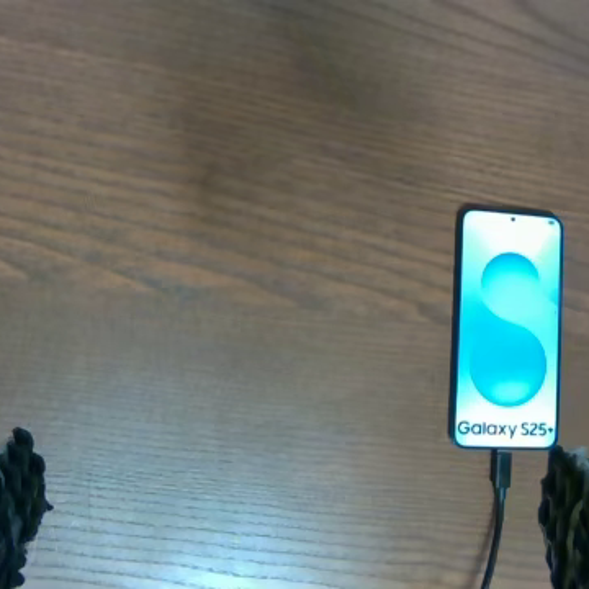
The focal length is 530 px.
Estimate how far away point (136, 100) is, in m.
0.32
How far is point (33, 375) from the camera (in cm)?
30.5
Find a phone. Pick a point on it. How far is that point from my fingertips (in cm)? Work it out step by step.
Where the fingertips would meet: pixel (291, 483), depth ≈ 9.5 cm
Phone: pixel (506, 393), depth ≈ 35.0 cm
Ahead = object depth - fingertip depth = 35.0 - 9.5 = 25.5 cm
Right of the fingertips ≈ 13.9 cm
Down from the fingertips ≈ 3.1 cm
Straight-line distance = sqrt(ahead^2 + right^2 + down^2) = sqrt(25.5^2 + 13.9^2 + 3.1^2) = 29.2 cm
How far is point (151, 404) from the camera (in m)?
0.32
